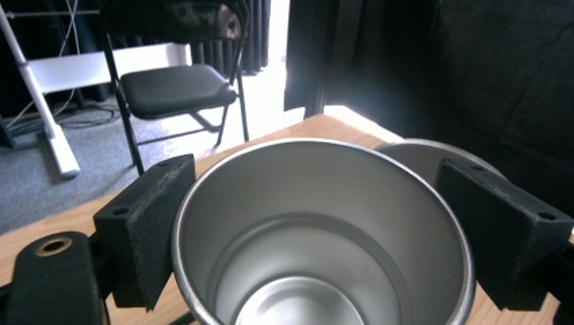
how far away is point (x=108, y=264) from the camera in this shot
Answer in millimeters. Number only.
64
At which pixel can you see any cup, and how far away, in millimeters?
(x=318, y=230), 112 mm
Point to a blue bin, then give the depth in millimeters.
Blue bin not found
